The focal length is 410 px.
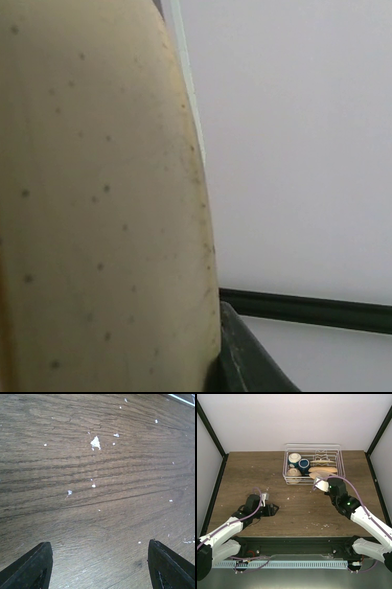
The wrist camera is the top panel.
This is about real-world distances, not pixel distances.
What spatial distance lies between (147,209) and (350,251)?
0.572 m

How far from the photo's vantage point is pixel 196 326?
0.245ft

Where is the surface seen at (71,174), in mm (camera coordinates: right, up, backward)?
(-17, 3, -55)

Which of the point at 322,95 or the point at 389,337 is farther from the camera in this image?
the point at 389,337

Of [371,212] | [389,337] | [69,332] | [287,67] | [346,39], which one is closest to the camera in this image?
[69,332]

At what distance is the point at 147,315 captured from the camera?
6.4 centimetres

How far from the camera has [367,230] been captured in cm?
56.4

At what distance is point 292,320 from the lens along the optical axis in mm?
656

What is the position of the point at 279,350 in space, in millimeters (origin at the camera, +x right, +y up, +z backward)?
(121, -226, -616)

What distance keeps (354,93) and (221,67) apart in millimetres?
159

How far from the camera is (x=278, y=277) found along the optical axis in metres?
0.658

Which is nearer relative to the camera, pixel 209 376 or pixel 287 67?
pixel 209 376

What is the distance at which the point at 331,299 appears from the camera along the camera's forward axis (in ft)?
2.132

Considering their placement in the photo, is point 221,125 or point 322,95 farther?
point 221,125

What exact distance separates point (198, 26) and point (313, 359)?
18.76 inches

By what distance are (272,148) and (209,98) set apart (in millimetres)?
106

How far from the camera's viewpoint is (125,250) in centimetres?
6.3

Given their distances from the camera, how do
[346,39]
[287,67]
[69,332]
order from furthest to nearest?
[287,67] → [346,39] → [69,332]

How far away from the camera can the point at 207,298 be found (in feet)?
0.269

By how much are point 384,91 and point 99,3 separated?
0.460 metres

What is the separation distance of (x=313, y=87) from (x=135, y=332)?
1.548ft

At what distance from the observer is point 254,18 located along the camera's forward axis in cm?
46.4

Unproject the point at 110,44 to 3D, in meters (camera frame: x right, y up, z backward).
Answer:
(-0.015, 0.026, -0.069)
